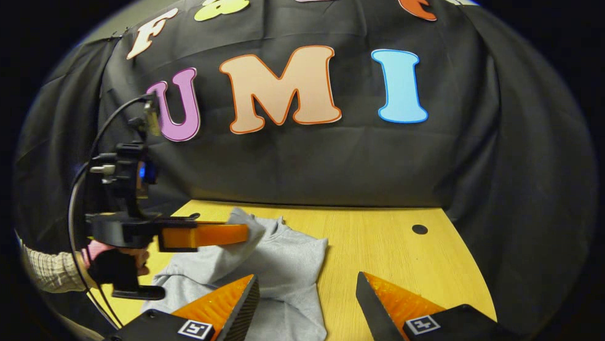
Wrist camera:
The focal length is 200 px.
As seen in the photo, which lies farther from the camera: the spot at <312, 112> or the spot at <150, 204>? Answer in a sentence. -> Checking the spot at <312, 112> against the spot at <150, 204>, the farther from the camera turns out to be the spot at <150, 204>.
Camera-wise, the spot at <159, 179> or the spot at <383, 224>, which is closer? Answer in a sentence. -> In the depth comparison of the spot at <159, 179> and the spot at <383, 224>, the closer one is the spot at <383, 224>.
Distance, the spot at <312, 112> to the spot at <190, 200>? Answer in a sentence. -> As the crow flies, the spot at <312, 112> to the spot at <190, 200> is 689 mm.
